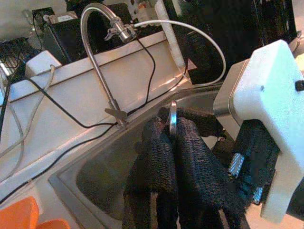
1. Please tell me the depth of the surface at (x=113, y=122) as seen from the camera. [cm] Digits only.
63.2
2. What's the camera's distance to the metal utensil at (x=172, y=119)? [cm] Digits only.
8.4
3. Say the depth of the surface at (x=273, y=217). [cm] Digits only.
10.4
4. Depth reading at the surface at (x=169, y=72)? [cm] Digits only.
83.2
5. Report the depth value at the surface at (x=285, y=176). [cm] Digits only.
9.5
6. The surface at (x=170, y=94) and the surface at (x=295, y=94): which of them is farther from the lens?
surface at (x=170, y=94)
